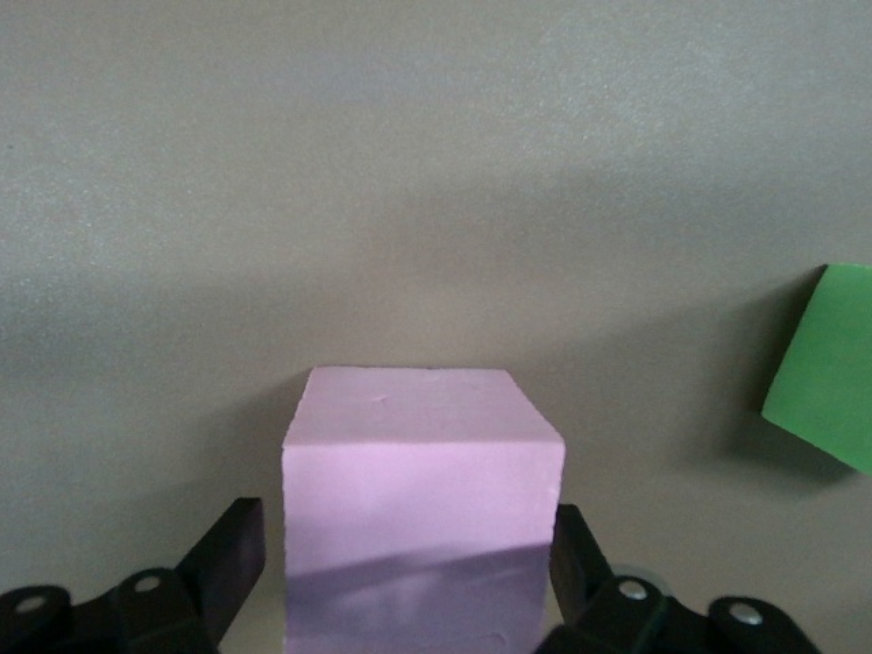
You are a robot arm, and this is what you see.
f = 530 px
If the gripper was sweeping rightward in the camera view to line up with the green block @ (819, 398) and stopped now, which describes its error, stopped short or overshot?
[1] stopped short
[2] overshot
1
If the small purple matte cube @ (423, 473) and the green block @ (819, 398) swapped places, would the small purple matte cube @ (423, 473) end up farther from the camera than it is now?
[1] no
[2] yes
2
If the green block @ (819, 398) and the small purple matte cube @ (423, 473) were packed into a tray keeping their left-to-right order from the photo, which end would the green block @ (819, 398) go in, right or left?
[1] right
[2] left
1
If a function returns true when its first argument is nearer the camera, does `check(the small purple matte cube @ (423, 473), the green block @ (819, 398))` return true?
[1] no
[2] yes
2
